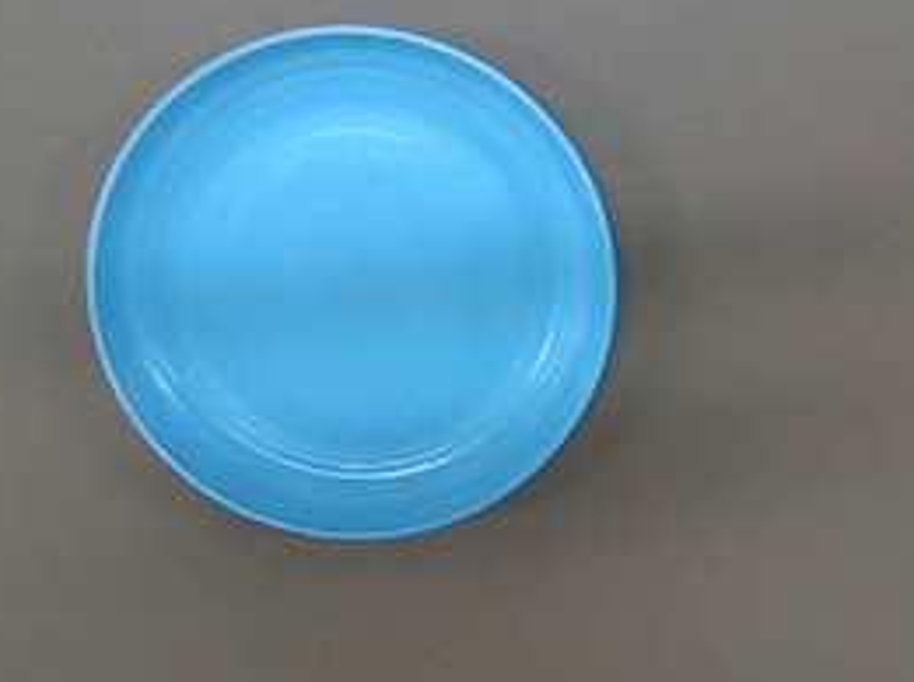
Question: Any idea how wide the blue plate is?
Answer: 0.198 metres

